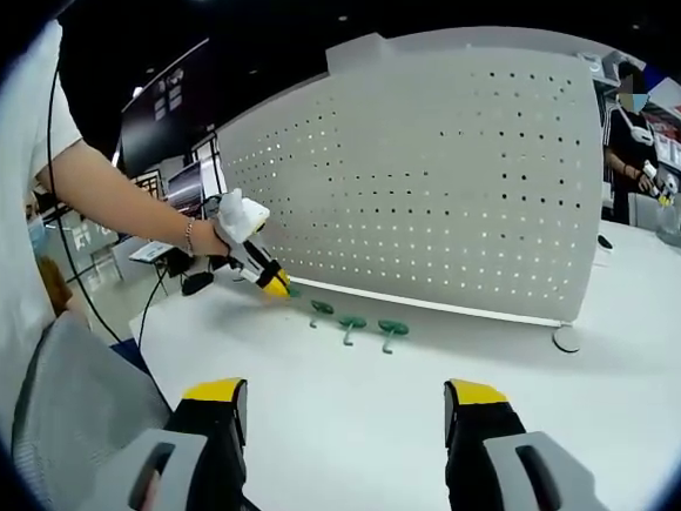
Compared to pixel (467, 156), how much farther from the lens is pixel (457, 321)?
6.8 centimetres

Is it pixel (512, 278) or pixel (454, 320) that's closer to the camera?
Pixel (512, 278)

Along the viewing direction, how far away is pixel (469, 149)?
25.5 centimetres

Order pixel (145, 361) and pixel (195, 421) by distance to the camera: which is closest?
Pixel (195, 421)

